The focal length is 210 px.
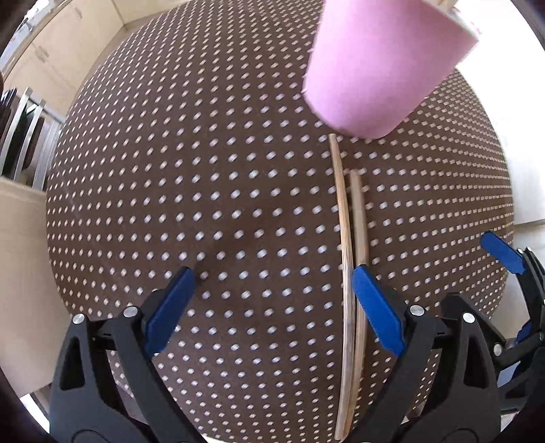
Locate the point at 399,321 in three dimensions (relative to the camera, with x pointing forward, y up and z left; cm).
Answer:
(6.3, -4.2, -4.8)

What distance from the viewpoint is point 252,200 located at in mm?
112

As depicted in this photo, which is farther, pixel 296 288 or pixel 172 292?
pixel 296 288

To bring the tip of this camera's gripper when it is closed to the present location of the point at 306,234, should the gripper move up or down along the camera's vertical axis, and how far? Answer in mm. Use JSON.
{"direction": "up", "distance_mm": 22}

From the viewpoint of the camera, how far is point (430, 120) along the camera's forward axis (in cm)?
13.1

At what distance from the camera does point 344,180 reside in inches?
4.66

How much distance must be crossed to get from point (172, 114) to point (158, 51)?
8.6cm

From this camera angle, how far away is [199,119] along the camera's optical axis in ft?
0.383

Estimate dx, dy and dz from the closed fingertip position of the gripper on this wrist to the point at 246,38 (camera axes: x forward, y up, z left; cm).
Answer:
(0.0, 17.8, 2.3)

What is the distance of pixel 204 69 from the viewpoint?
12.3 cm

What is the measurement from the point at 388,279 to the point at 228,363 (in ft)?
0.354

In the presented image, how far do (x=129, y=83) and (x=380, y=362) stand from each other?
0.285m

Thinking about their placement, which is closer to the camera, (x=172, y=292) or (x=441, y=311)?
(x=172, y=292)

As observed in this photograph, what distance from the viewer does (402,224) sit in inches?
4.56

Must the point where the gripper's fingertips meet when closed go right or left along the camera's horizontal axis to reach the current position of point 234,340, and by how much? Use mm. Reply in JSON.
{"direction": "left", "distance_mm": 22}

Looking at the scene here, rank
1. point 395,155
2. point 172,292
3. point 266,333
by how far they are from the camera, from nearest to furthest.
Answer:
point 172,292 → point 266,333 → point 395,155

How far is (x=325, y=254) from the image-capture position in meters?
0.110

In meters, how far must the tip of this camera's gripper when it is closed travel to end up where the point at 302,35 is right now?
0.189

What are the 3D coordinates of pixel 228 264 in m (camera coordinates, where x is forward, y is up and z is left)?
(0.106, -0.028, 0.024)

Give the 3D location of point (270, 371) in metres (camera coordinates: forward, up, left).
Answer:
(0.098, -0.095, 0.002)

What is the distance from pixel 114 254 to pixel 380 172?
6.90 inches

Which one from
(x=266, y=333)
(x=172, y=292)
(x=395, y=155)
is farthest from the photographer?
(x=395, y=155)

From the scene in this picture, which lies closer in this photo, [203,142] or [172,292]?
[172,292]

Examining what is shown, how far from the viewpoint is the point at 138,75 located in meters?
0.120

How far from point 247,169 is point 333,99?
0.206 ft

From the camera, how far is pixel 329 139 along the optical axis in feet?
0.396

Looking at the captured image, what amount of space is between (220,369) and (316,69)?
18.2 cm
